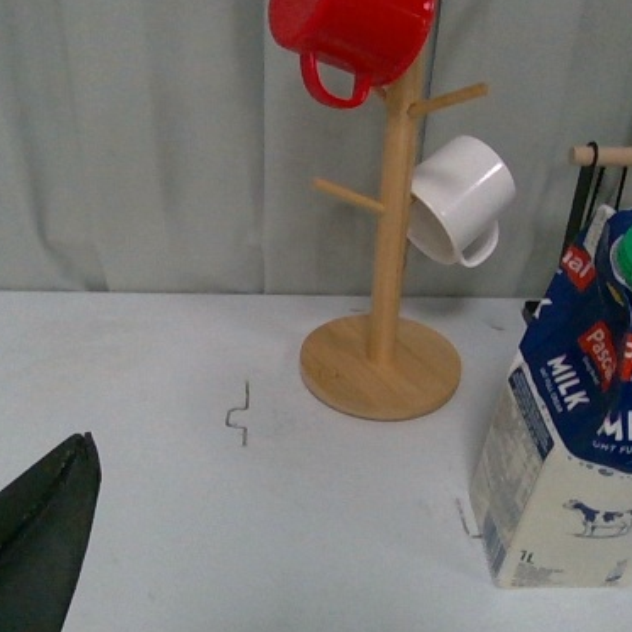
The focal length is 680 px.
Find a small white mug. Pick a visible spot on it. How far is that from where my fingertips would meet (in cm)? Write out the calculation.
Where the fingertips would meet: pixel (360, 440), depth ~ 10.2 cm
Small white mug: pixel (461, 187), depth ~ 45.4 cm
Forward = object depth - fingertip depth = 45.4 - 10.2 = 35.2 cm
Right of the fingertips ~ 9.9 cm
Down from the fingertips ~ -9.6 cm
Distance = sqrt(forward**2 + right**2 + down**2) = sqrt(35.2**2 + 9.9**2 + (-9.6)**2) = 37.8 cm
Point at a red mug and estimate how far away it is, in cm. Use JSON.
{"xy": [353, 4], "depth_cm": 34.2}
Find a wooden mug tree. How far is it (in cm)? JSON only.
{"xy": [378, 365], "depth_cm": 51.5}
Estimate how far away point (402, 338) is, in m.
0.547
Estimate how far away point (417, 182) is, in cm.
46.1
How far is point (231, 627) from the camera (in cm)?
34.5
